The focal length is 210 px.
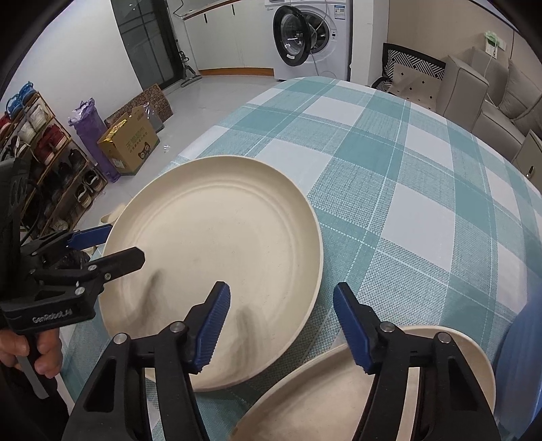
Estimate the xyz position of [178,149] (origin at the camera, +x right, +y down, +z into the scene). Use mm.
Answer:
(-589, -495, 1018)

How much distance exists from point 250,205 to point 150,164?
1.16m

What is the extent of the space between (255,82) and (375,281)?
72.93 inches

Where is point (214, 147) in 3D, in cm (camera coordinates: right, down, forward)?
(-8.3, -11.1, 23.7)

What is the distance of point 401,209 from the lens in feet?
0.55

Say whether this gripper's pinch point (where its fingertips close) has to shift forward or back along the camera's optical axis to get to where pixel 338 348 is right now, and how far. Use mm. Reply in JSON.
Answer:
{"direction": "back", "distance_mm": 37}

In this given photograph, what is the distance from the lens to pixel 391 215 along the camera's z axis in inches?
6.55

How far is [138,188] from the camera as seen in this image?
0.90m

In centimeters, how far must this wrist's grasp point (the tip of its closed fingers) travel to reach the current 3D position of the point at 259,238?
4.9

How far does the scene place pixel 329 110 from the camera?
26.2 cm

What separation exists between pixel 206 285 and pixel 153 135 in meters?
1.31

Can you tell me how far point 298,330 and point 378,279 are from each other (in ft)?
0.25

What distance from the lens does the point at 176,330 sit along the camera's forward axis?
0.07 m

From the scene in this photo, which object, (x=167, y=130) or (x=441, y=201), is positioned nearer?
(x=441, y=201)

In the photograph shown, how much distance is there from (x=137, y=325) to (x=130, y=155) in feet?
3.84

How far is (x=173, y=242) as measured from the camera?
17.1 cm

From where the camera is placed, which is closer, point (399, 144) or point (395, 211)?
point (395, 211)

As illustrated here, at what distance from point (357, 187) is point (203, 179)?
5.87 inches

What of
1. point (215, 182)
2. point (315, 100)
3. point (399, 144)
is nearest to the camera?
point (215, 182)

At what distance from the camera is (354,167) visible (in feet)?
0.65

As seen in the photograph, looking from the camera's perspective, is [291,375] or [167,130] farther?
[167,130]

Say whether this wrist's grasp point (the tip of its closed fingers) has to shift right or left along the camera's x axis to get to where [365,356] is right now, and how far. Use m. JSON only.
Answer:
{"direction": "right", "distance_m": 0.032}

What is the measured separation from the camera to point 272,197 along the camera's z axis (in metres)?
0.17

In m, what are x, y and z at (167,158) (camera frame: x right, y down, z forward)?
(-0.639, -0.431, 0.986)

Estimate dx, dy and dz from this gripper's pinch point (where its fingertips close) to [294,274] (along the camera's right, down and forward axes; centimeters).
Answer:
(0.8, -1.0, 0.9)

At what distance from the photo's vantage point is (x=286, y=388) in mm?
88

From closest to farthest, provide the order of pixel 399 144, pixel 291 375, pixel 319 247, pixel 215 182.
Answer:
1. pixel 291 375
2. pixel 319 247
3. pixel 215 182
4. pixel 399 144
